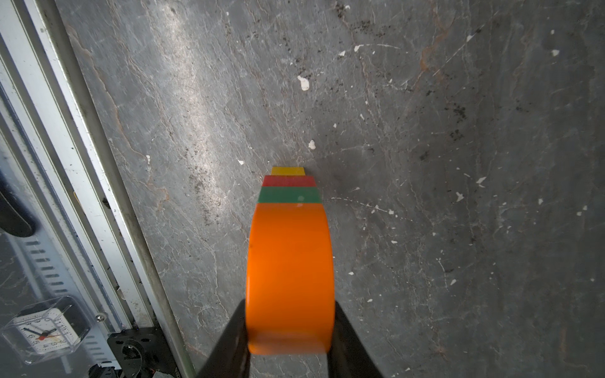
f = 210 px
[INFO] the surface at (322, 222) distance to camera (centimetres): 8.5
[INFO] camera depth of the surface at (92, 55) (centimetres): 17.9
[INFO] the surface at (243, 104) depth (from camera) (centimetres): 19.4
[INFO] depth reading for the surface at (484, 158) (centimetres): 21.3
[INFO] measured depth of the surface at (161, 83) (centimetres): 18.7
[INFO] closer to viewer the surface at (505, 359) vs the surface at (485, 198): surface at (485, 198)
